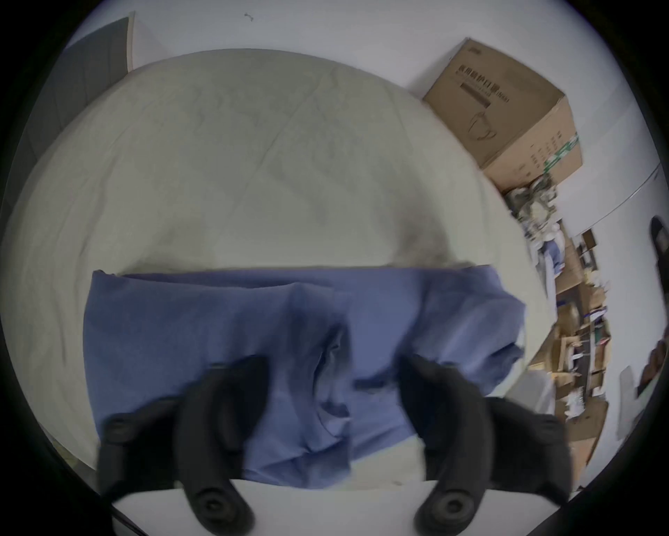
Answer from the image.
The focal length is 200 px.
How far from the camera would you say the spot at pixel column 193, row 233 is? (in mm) I'd say 129 mm.
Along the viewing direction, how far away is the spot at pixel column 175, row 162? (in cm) Looks like 14.0 cm.
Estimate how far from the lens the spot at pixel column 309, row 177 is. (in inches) Roughly 7.5 in.
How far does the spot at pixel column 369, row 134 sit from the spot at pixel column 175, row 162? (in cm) Just about 28.4 cm.
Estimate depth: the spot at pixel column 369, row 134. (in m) The camera is 0.276 m from the spot at pixel column 369, row 134.
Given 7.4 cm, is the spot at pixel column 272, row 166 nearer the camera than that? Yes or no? No.
